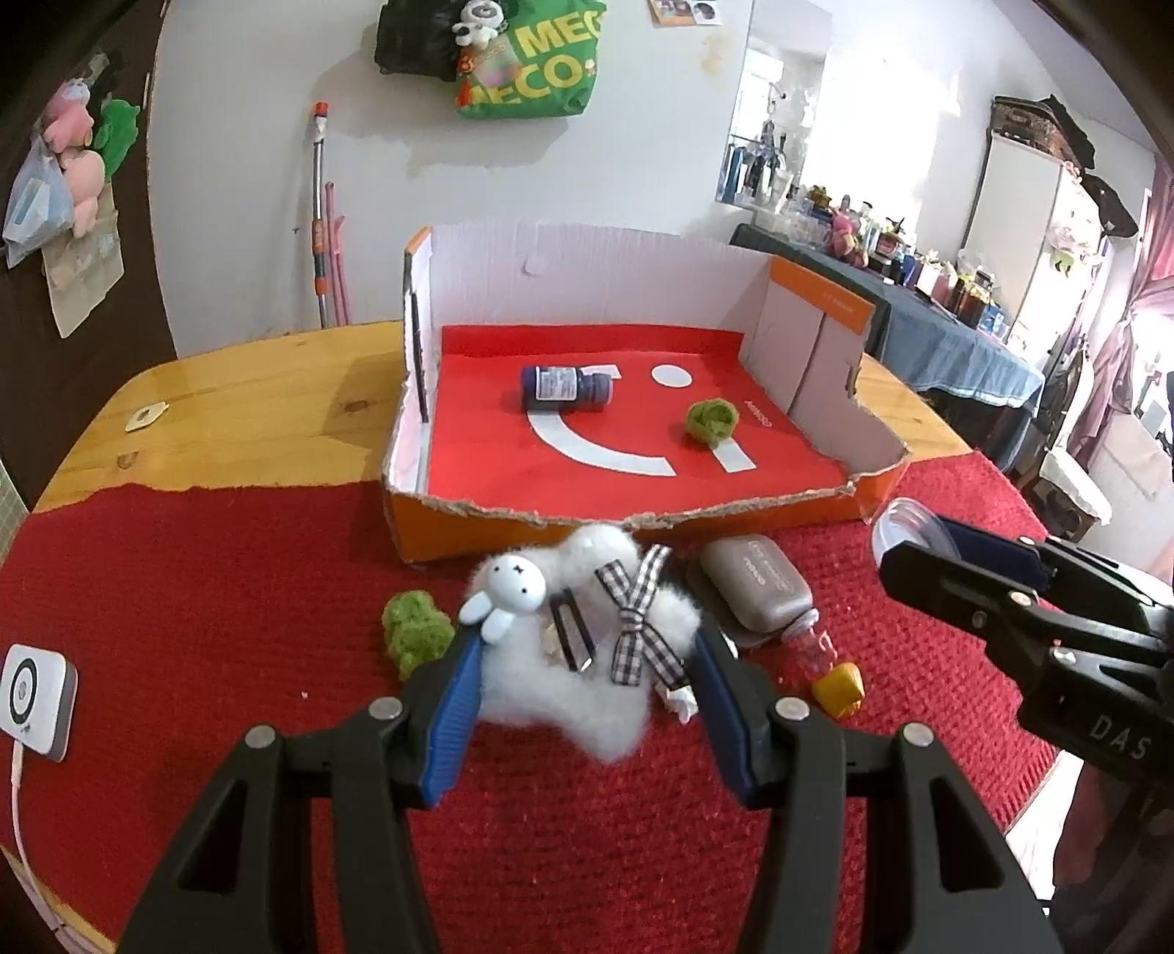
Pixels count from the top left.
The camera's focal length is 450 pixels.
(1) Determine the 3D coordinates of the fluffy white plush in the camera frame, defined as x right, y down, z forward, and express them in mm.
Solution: [-2, 36, 103]
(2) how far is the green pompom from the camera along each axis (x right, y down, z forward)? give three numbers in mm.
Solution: [-58, 43, 140]
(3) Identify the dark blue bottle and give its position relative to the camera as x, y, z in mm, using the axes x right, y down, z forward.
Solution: [-14, -75, 271]
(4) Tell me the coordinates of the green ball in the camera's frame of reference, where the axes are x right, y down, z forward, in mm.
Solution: [74, -53, 260]
